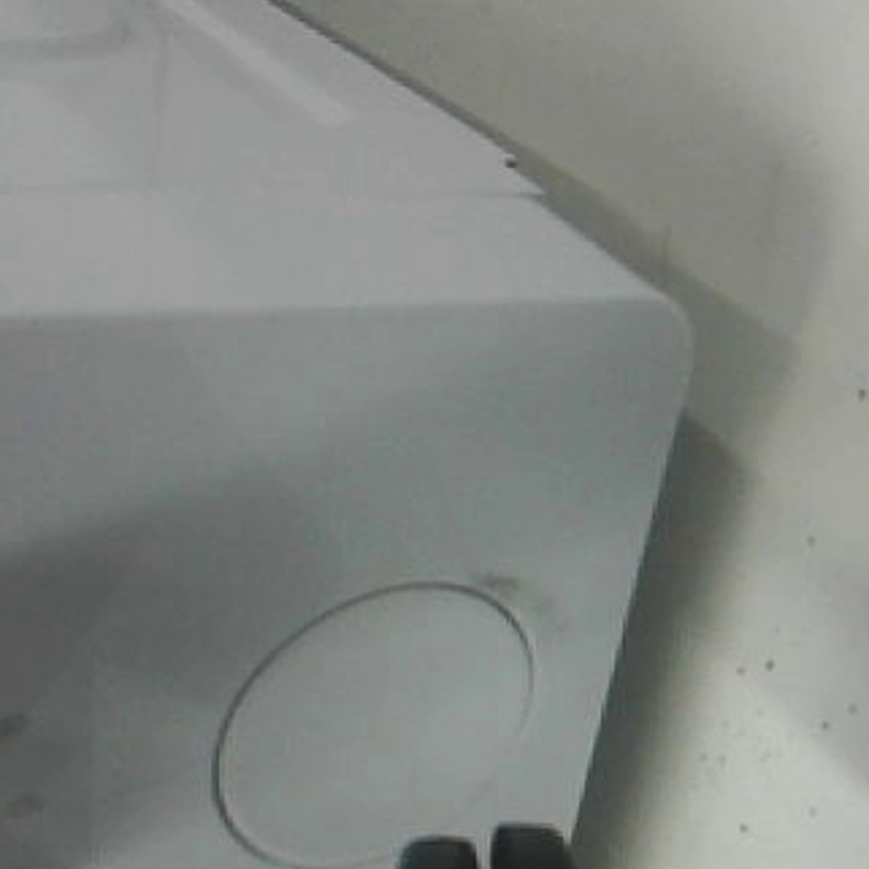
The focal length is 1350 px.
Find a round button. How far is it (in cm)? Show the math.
Pixel: (377, 726)
Endpoints: (214, 781), (535, 668)
Size in the image = √((535 - 214)² + (781 - 668)²) = 340 px
Physical size ≈ 3.5 cm
Depth = focal length × physical size / size in the image = 1350 × 3.5 / 340 = 13.9 cm
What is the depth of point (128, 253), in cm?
11.3
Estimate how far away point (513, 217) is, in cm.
14.1
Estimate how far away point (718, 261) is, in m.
0.153
